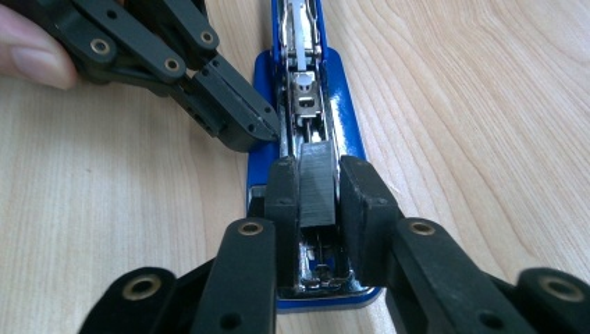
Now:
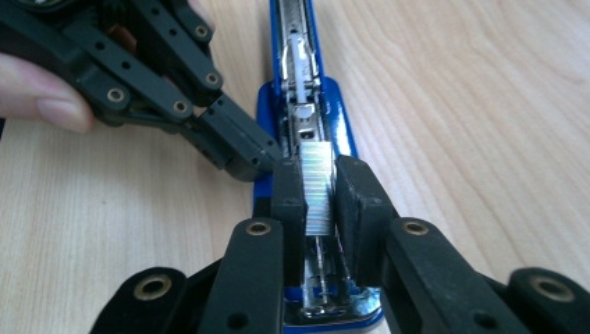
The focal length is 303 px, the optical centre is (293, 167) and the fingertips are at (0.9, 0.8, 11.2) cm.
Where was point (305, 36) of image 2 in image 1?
[307, 2]
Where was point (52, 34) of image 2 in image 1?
out of view
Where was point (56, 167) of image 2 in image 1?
[37, 132]
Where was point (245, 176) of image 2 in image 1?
[240, 144]
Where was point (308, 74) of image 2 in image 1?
[309, 41]
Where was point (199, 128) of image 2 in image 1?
[192, 90]
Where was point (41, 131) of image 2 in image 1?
[21, 93]
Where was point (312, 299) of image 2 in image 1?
[308, 272]
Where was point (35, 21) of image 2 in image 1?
out of view
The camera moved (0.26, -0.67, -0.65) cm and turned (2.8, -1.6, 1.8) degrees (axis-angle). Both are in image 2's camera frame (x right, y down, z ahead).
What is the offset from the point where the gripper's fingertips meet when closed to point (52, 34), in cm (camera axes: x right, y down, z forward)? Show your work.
Match in image 1: out of view, so can't triangulate
Depth ~ 12.3 cm
Right of the camera ~ -9.9 cm
Down from the camera ~ -5.5 cm
From the fingertips = (right, down, depth) - fingertips = (-9.9, -5.5, 12.3) - (0.9, 0.8, 11.2) = (-10.8, -6.3, 1.1) cm
Between the fingers? no
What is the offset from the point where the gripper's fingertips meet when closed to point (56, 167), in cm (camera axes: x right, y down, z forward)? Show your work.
Match in image 1: (37, 132)
Lens distortion: small
Corrected for the turn = (37, 132) rotated by (-2.8, 1.6, -1.8) degrees = (51, 155)
Shift in y = 155 - 167 = -12 px
Pixels from centre = 155 - 167 = -12 px
Depth = (focal length * move down - pixels from centre * move ahead) / shift = (303 * (-0.67) - (-12) * (-0.65)) / (-12) = (-203.01 - 7.8) / (-12) = -210.81 / (-12) = 17.6 cm
Right of the camera = (x - centre x) * depth / focal length = (56 - 293) * 17.6 / 303 = -13.8 cm
Down from the camera = (y - centre y) * depth / focal length = (167 - 167) * 17.6 / 303 = 0.0 cm
From the fingertips = (right, down, depth) - fingertips = (-13.8, 0.0, 17.6) - (0.9, 0.8, 11.2) = (-14.7, -0.8, 6.4) cm
Between the fingers? no
